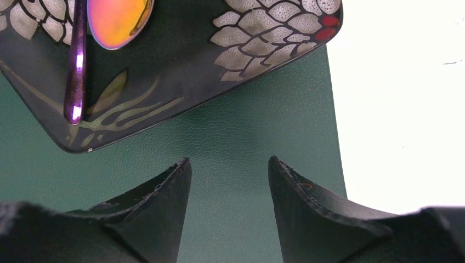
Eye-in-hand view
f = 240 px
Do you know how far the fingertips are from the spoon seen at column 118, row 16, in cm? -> 10.4 centimeters
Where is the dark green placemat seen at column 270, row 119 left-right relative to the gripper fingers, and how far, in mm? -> 29 millimeters to the right
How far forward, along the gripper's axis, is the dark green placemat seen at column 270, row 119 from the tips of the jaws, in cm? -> 3.6 centimeters
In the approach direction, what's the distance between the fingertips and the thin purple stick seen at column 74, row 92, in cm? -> 3.0 centimeters
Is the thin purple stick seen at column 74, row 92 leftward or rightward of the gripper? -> Left
